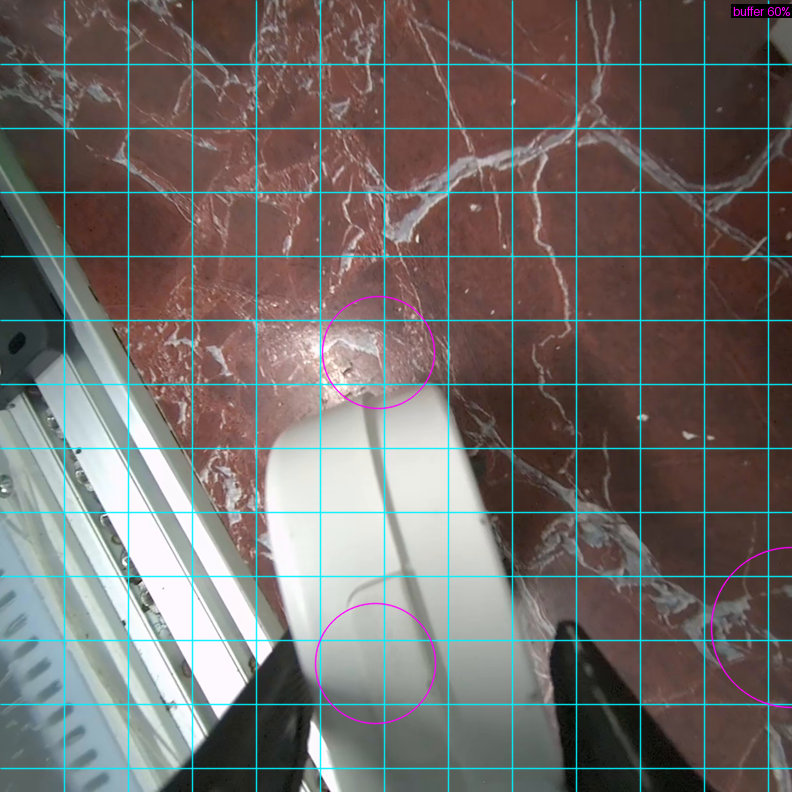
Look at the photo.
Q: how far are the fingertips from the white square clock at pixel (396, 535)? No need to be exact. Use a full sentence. The Euclidean distance from the gripper fingertips to the white square clock at pixel (396, 535) is 3 cm.
